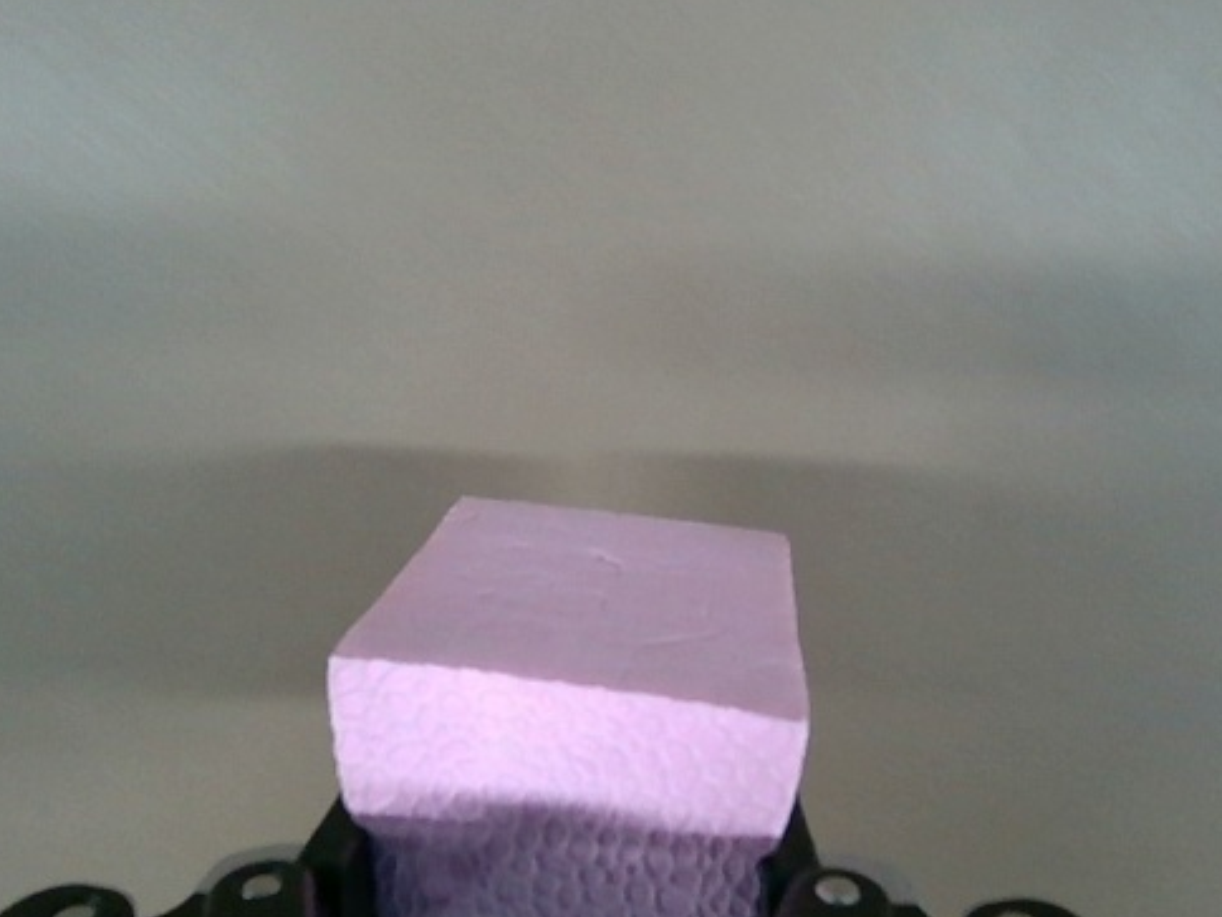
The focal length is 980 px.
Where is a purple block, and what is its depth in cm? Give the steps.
Position in the image: (569, 695)
Opposite edges: (336, 757), (788, 809)
Size in the image = √((788 − 336)² + (809 − 757)²) = 455 px
Real size ≈ 5.8 cm
Distance = focal length × real size / size in the image = 980 × 5.8 / 455 = 12.5 cm
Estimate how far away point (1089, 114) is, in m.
0.249
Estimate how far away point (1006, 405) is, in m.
0.267
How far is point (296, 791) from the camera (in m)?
0.280
